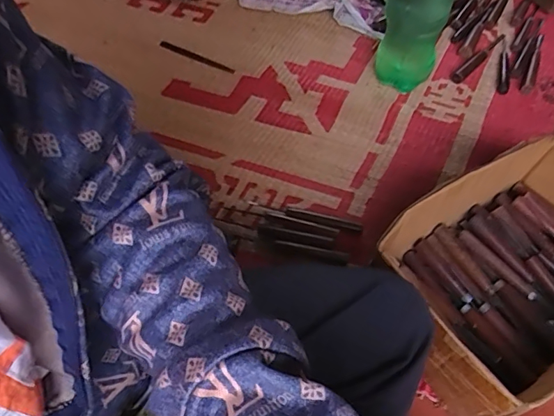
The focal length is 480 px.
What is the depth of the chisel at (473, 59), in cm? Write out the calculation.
Endpoints: (452, 82), (503, 34)
Actual span ≈ 13.8 cm
Span in the image = √((503 − 452)² + (82 − 34)²) = 70 px
Distance = focal length × actual span ÷ span in the image = 480 × 13.8 ÷ 70 = 94.6 cm
